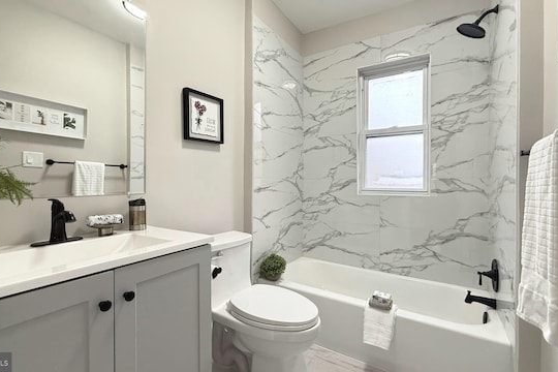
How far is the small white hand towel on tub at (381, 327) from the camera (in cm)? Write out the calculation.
Opposite edges: (379, 309), (379, 348)
True size ~ 24.8 cm
Size in pixels = 348 - 309 = 39 px
Focal length ~ 270 px
Depth = focal length * true size / size in pixels = 270 * 24.8 / 39 = 171.7 cm
